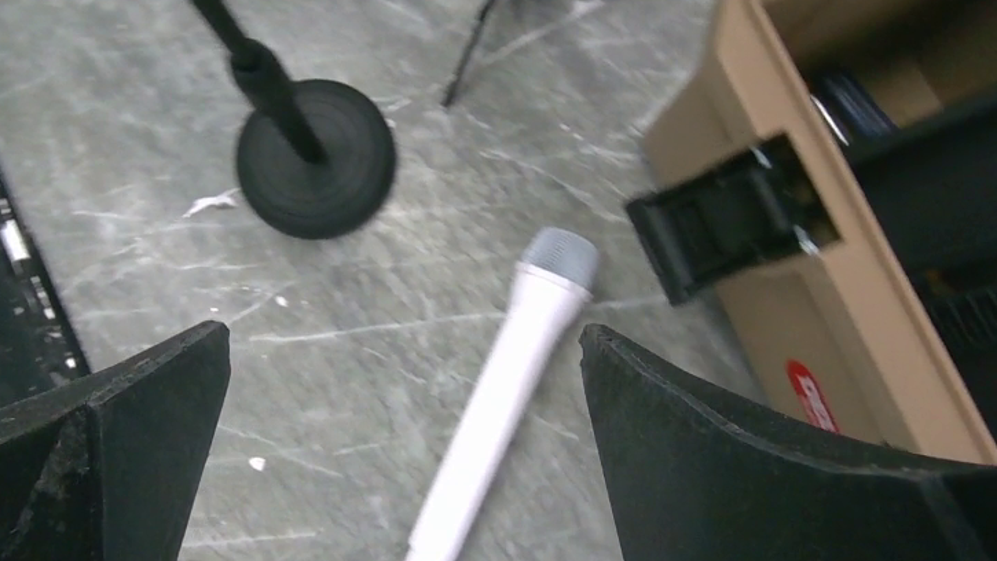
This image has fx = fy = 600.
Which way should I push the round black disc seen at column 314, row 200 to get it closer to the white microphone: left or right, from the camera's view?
right
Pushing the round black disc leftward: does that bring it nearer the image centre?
no
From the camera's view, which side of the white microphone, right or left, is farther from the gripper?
right
